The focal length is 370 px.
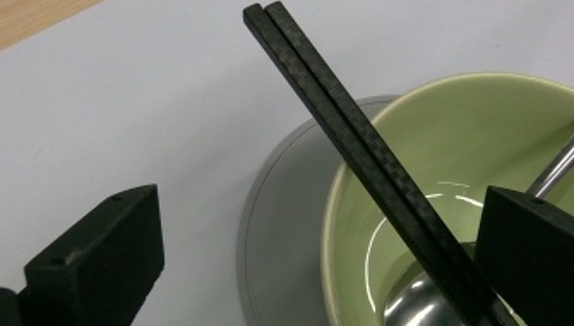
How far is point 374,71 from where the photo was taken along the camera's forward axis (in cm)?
20.3

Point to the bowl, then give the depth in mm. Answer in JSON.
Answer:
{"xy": [472, 134], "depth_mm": 144}

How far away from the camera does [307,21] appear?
0.21m

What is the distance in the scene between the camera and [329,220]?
0.338 feet

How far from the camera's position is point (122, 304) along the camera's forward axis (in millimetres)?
73

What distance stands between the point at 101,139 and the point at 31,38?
7.3 centimetres

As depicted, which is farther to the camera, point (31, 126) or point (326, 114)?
point (31, 126)

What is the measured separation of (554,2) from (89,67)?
270 millimetres

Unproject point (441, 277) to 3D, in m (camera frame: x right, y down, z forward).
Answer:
(0.038, 0.028, 0.090)

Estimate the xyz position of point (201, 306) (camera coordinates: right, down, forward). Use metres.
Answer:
(-0.037, 0.062, 0.157)

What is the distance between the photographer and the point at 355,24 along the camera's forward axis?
0.21 m

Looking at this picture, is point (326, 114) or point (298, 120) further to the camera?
point (298, 120)

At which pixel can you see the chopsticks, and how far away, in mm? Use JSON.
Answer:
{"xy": [352, 119], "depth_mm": 101}

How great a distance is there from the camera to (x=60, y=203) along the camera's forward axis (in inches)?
6.68

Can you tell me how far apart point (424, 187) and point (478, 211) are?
0.094 ft

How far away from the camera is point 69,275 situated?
0.06 metres

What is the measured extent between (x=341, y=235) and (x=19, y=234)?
0.14 m

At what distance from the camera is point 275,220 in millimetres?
167

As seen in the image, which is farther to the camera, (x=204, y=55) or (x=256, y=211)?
(x=204, y=55)
